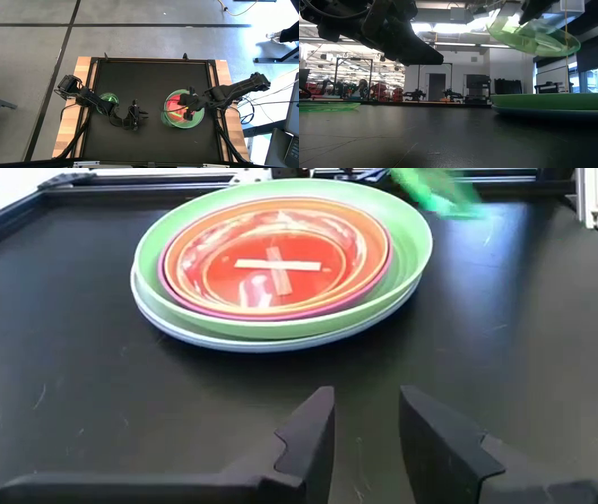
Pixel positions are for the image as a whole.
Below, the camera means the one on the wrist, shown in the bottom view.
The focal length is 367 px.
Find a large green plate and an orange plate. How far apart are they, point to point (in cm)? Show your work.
Large green plate: at (405, 249), depth ≈ 33.5 cm
Orange plate: at (277, 254), depth ≈ 35.7 cm
Offset across the image ≈ 12.1 cm
Depth offset = 35.7 − 33.5 = 2.2 cm
Straight-line distance = √(offset across the image² + depth offset²) = √(12.1² + 2.2²) = 12.3 cm
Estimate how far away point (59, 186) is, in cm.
55.6
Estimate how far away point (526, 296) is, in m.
0.331
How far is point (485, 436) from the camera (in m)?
0.073
